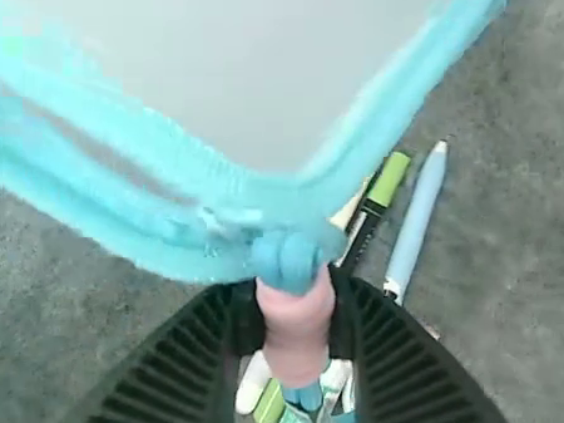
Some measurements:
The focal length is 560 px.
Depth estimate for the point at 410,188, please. about 26.4 cm
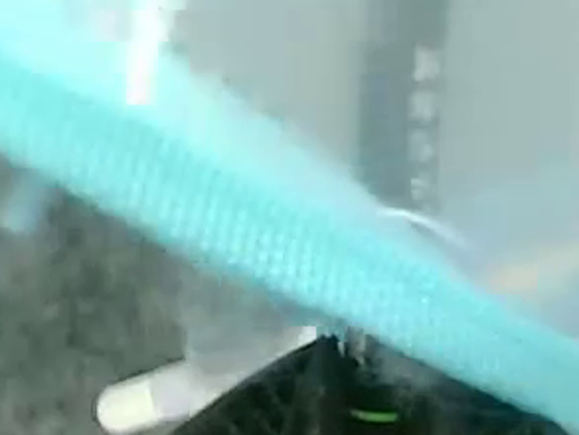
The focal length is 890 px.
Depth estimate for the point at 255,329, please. about 21.2 cm
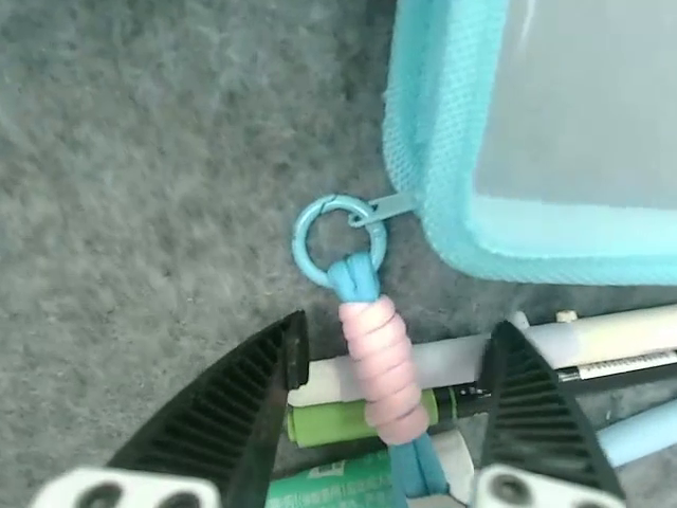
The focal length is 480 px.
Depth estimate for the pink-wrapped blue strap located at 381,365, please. about 11.4 cm
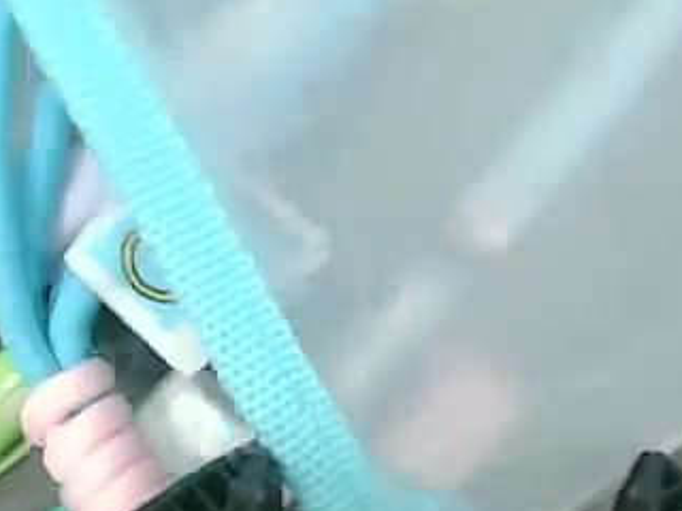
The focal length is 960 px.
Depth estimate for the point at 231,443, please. about 14.3 cm
